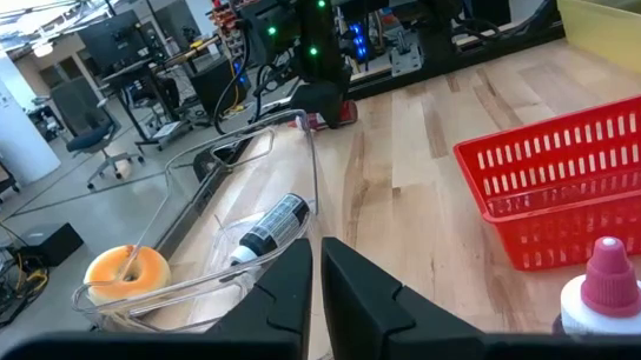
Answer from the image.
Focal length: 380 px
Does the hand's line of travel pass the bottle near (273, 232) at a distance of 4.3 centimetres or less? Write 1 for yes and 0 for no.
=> 0
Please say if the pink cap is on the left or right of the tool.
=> Right for the pink cap.
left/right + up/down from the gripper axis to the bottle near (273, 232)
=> Go 1.8 centimetres left and 10.6 centimetres down.
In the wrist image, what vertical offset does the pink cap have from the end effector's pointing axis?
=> A correction of 2.4 centimetres down.
